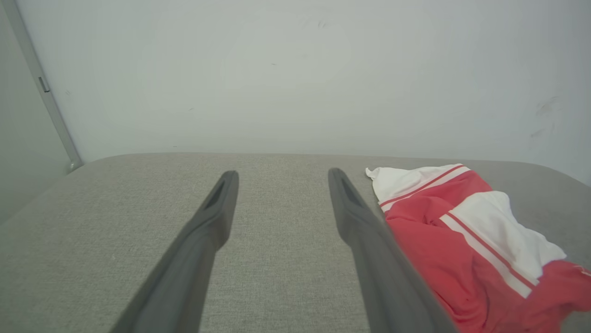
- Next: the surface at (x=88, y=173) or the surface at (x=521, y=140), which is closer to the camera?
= surface at (x=88, y=173)
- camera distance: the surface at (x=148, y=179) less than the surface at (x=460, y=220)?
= no
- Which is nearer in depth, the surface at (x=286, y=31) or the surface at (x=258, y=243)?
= surface at (x=258, y=243)
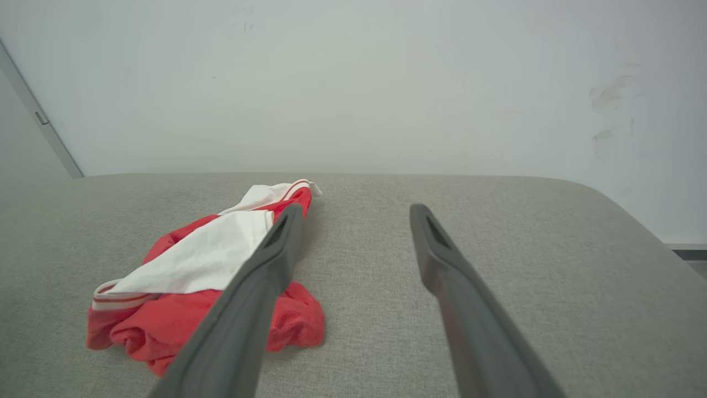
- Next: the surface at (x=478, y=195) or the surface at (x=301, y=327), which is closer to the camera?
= surface at (x=301, y=327)
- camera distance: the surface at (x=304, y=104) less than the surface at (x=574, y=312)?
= no
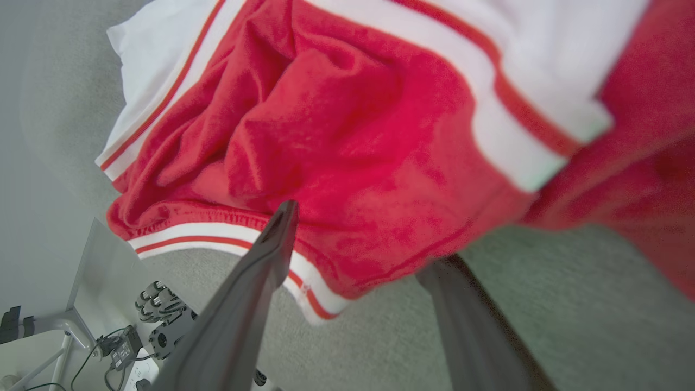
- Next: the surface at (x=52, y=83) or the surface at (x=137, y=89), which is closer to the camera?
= surface at (x=137, y=89)
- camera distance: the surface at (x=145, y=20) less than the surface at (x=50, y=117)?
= yes
